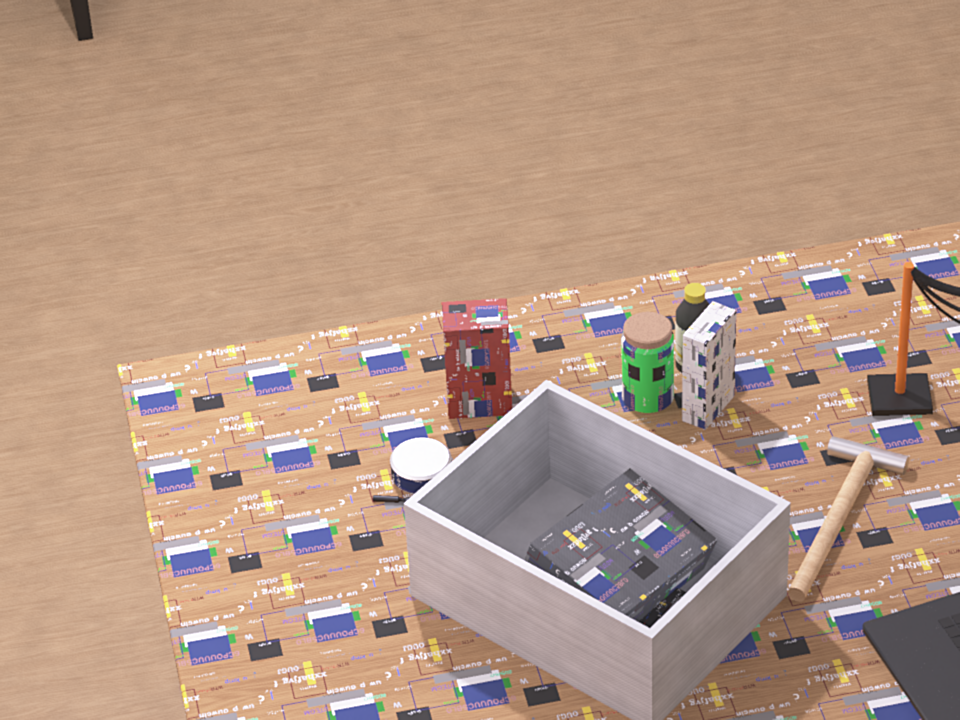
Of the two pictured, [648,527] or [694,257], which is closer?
[648,527]

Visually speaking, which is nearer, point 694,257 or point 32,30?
point 694,257

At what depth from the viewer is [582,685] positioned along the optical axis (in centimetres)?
396.2

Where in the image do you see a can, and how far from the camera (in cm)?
[418, 463], 425.4 cm

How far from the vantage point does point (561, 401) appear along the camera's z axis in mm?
4155

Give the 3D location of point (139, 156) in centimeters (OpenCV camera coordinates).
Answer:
(-67.6, -40.4, 612.2)

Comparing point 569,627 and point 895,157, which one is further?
point 895,157

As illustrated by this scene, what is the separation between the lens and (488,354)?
14.090ft

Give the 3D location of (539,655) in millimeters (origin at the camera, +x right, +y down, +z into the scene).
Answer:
(77, 382, 3989)

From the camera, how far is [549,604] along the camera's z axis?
153.92 inches

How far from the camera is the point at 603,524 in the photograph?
13.287 feet

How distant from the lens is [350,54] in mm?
6356

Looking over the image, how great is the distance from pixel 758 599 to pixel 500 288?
1840 mm

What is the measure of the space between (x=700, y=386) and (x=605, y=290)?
34.0 centimetres

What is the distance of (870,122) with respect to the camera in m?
6.115

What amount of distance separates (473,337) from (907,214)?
1835 mm

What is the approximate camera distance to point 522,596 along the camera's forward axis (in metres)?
3.939

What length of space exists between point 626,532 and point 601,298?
600 mm
